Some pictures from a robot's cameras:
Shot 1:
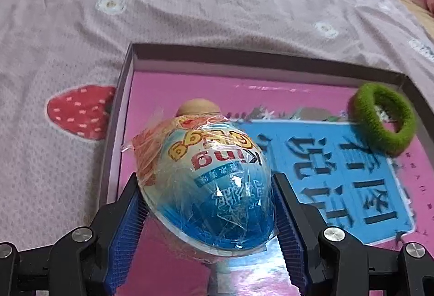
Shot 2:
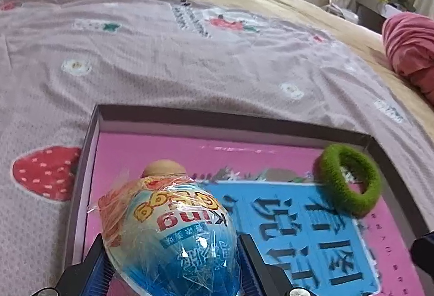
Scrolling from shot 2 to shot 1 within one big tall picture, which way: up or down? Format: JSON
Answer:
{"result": "down"}
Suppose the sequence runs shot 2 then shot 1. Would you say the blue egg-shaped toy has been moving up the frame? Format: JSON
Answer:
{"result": "yes"}
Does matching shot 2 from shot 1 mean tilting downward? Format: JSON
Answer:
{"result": "no"}
